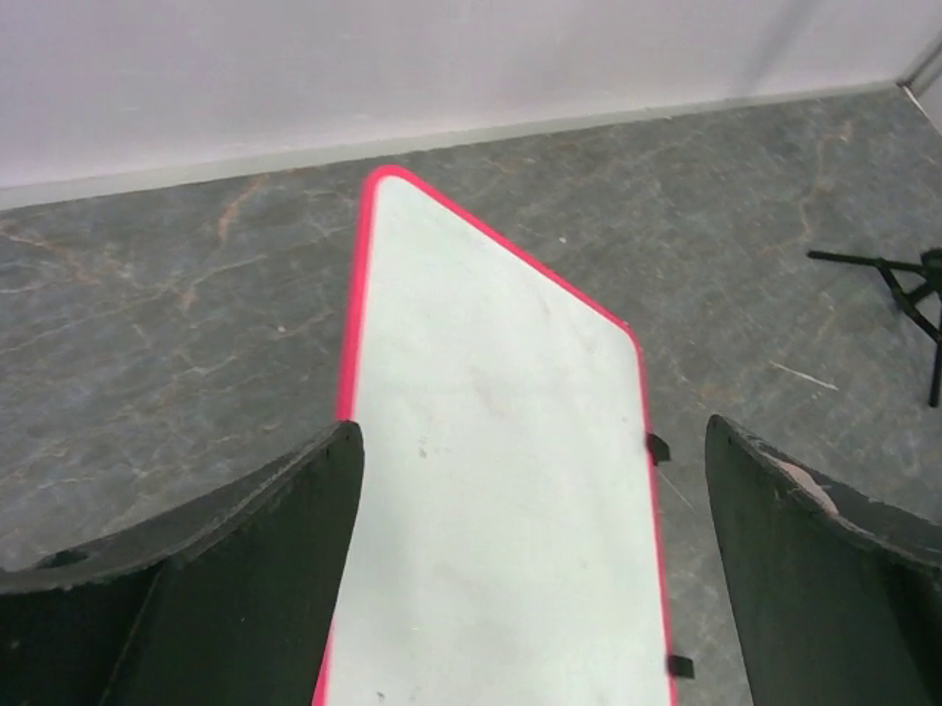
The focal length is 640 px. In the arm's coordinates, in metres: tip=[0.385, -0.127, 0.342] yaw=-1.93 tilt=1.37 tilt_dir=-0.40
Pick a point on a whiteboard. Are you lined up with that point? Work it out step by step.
Whiteboard: at (501, 611)
Spot straight below the gripper: (465, 562)
Offset right in the image ≈ 0.020 m
Offset up in the image ≈ -0.019 m
Image right, in the arm's axes = (cos(yaw), sin(yaw)) = (cos(-1.93), sin(-1.93)) = (-0.352, -0.936)
Image up, in the arm's axes = (-sin(yaw), cos(yaw)) = (0.936, -0.352)
Move = offset right × image right + offset up × image up = 0.020 × (-0.352, -0.936) + (-0.019) × (0.936, -0.352) = (-0.025, -0.012) m
Goal = tip + move = (0.385, -0.127) + (-0.025, -0.012) = (0.360, -0.139) m
Distance to move = √((-0.025)² + (-0.012)²) = 0.028 m
Lined up (within 0.02 m)? 0.028 ≥ 0.02, so no
